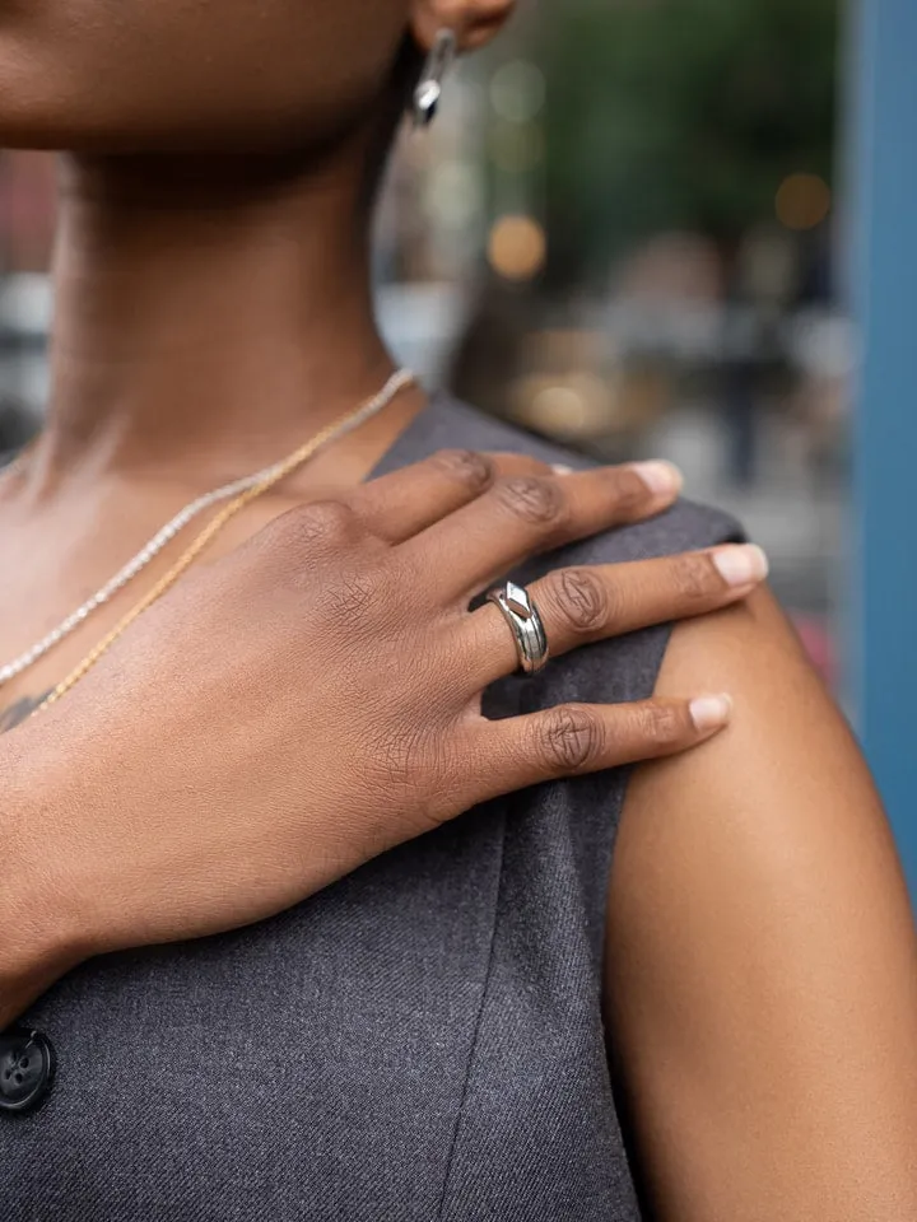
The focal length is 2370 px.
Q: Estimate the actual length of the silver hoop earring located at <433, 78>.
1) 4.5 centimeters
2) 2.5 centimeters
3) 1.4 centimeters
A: 2
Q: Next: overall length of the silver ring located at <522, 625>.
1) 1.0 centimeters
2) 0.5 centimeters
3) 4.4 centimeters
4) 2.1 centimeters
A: 4
